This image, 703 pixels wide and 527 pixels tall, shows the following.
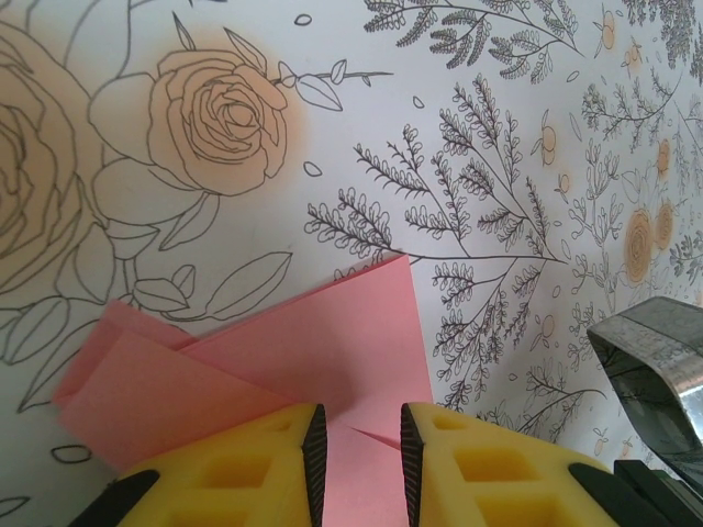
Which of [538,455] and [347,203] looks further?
[347,203]

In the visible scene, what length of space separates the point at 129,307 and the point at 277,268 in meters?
0.028

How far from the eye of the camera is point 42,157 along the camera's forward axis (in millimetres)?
62

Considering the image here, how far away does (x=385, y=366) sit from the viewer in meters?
0.109

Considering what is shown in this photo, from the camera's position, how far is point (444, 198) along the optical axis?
11.9cm

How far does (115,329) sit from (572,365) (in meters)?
0.175

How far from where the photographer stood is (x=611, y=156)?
189 mm

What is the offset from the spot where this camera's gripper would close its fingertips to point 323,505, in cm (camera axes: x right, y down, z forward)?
(-0.9, 2.2, 0.6)

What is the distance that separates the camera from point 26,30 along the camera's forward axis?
0.060 meters

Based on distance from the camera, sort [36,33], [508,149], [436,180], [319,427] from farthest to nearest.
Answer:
[508,149] > [436,180] > [319,427] > [36,33]

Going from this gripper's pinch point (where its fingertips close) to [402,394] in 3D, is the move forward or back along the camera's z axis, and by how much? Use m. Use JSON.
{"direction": "forward", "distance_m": 0.020}

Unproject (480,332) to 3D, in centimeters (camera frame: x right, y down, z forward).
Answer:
(4.0, 2.1, 13.5)

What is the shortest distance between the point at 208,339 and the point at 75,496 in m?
0.031

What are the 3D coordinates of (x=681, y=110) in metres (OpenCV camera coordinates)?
(0.190, -0.090, 0.247)

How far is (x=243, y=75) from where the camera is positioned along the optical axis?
8.0 cm

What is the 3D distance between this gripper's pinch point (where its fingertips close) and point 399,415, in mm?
22

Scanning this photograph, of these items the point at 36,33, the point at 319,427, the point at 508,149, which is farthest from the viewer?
the point at 508,149

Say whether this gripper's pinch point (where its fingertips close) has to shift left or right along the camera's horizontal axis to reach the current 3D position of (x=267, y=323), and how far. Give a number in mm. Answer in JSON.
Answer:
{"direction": "left", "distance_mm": 20}

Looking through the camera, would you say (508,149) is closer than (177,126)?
No

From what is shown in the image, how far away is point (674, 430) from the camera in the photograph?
0.104 metres

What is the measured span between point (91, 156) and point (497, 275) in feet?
0.377

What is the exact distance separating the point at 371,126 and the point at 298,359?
5.6 centimetres

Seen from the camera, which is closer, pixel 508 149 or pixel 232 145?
pixel 232 145

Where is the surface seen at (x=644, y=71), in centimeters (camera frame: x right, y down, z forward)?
(14.1, -9.4, 20.6)

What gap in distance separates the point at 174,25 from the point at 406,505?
119mm

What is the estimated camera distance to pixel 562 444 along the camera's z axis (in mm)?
181

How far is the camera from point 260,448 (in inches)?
2.78
